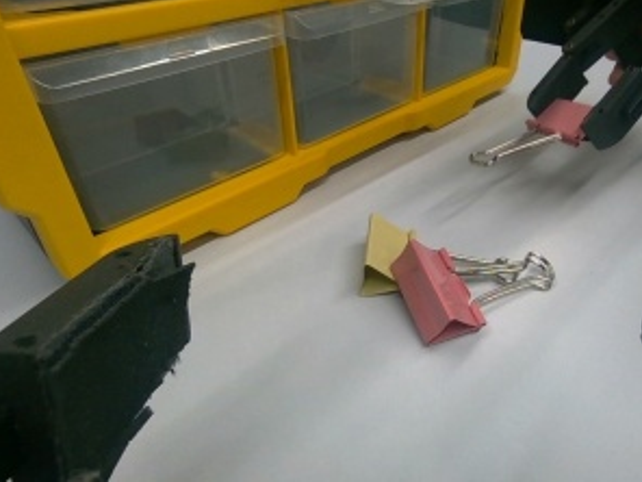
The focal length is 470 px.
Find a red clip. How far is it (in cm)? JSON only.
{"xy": [447, 315], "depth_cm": 18.9}
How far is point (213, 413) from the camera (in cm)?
17.7
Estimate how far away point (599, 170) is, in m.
0.33
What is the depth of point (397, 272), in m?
0.22
